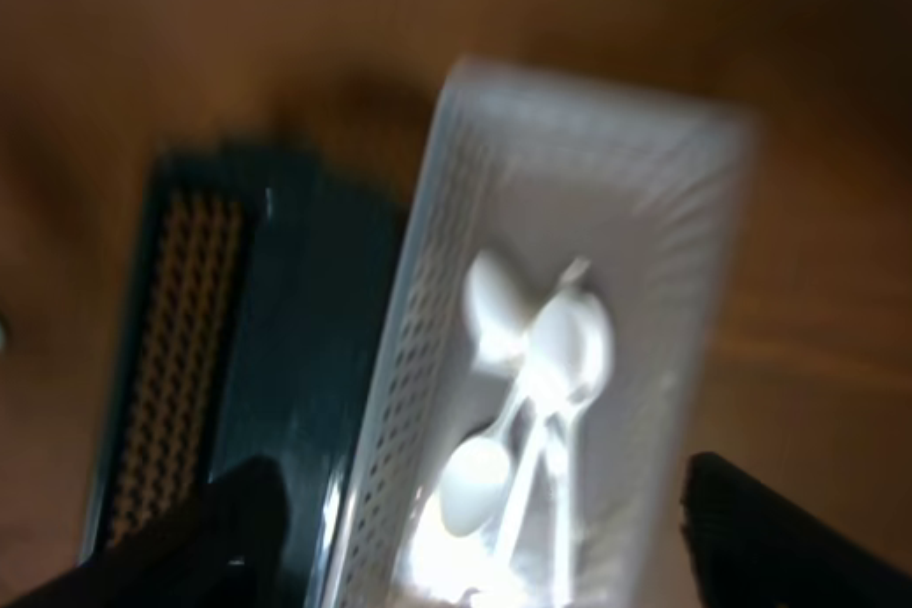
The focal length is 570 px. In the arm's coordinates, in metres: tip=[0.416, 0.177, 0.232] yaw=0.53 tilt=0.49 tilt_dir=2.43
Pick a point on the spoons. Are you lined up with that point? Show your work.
Spoons: at (531, 390)
Spot straight below the gripper: (547, 366)
Gap right in the image ~ -0.009 m
Gap up in the image ~ -0.015 m
Image right, in the arm's axes = (cos(yaw), sin(yaw)) = (cos(0.53), sin(0.53)) = (0.863, 0.506)
Image up, in the arm's axes = (-sin(yaw), cos(yaw)) = (-0.506, 0.863)
Move = gap right * image right + gap up * image up = -0.009 * (0.863, 0.506) + (-0.015) * (-0.506, 0.863) = (0.000, -0.017) m
Goal = tip + move = (0.416, 0.177) + (0.000, -0.017) = (0.416, 0.160) m
Distance to move = sqrt(0.000**2 + (-0.017)**2) = 0.017 m
Lined up (within 0.02 m)? 0.017 < 0.02, so yes
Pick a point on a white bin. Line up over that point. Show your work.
White bin: at (702, 278)
Spot straight below the gripper: (547, 366)
Gap right in the image ~ 0.086 m
Gap up in the image ~ 0.050 m
Image right, in the arm's axes = (cos(yaw), sin(yaw)) = (cos(0.53), sin(0.53)) = (0.863, 0.506)
Image up, in the arm's axes = (-sin(yaw), cos(yaw)) = (-0.506, 0.863)
Move = gap right * image right + gap up * image up = 0.086 * (0.863, 0.506) + 0.050 * (-0.506, 0.863) = (0.049, 0.087) m
Goal = tip + move = (0.416, 0.177) + (0.049, 0.087) = (0.465, 0.264) m
Distance to move = sqrt(0.049**2 + 0.087**2) = 0.100 m
Lined up to begin with (within 0.02 m)? 0.100 >= 0.02, so no
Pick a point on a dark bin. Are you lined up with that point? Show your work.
Dark bin: at (269, 329)
Spot straight below the gripper: (547, 366)
Gap right in the image ~ -0.170 m
Gap up in the image ~ 0.020 m
Image right, in the arm's axes = (cos(yaw), sin(yaw)) = (cos(0.53), sin(0.53)) = (0.863, 0.506)
Image up, in the arm's axes = (-sin(yaw), cos(yaw)) = (-0.506, 0.863)
Move = gap right * image right + gap up * image up = -0.170 * (0.863, 0.506) + 0.020 * (-0.506, 0.863) = (-0.157, -0.069) m
Goal = tip + move = (0.416, 0.177) + (-0.157, -0.069) = (0.259, 0.108) m
Distance to move = sqrt((-0.157)**2 + (-0.069)**2) = 0.171 m
Lined up (within 0.02 m)? 0.171 >= 0.02, so no
